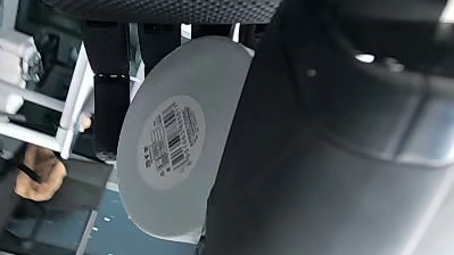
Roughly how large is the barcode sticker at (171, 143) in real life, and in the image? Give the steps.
Physical size ~ 2.9 cm
Edges: (171, 98), (171, 186)
Size in the image = 186 - 98 = 88 px
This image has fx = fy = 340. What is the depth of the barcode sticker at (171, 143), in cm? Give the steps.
Depth = focal length * physical size / size in the image = 340 * 2.9 / 88 = 11.2 cm
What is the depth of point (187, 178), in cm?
9.8
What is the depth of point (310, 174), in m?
0.05
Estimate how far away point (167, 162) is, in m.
0.10
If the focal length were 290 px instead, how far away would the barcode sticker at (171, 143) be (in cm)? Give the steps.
Depth = focal length * physical size / size in the image = 290 * 2.9 / 88 = 9.6 cm
